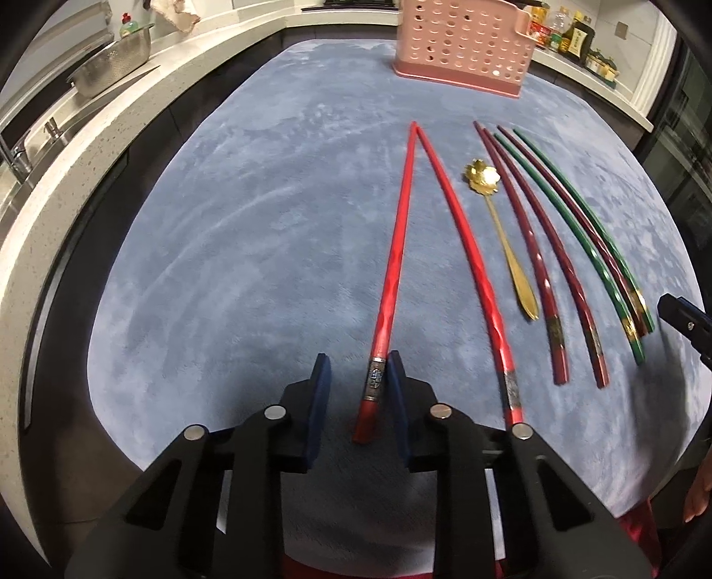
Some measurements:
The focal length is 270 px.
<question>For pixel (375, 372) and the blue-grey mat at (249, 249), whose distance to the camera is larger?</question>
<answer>The blue-grey mat at (249, 249)</answer>
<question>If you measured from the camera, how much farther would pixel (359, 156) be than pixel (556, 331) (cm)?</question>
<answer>~6.2 centimeters</answer>
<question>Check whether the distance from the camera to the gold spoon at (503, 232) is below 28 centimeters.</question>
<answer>Yes</answer>
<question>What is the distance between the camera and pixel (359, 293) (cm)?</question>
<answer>~14.0 centimeters</answer>
